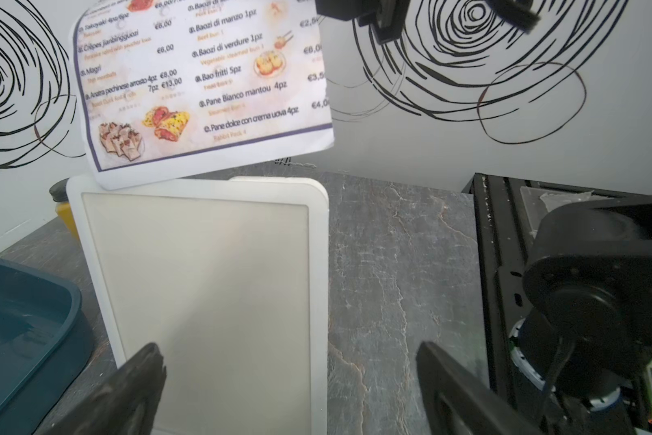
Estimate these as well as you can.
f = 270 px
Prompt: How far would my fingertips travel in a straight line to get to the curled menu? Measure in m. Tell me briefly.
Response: Roughly 0.127 meters.

